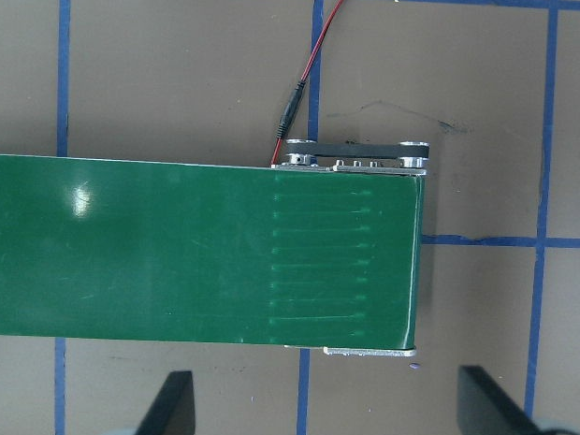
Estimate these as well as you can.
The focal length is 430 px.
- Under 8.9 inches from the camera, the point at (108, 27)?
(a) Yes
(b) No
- (b)
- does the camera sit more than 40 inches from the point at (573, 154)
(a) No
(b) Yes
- (a)
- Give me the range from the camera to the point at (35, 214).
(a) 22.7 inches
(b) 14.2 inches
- (b)
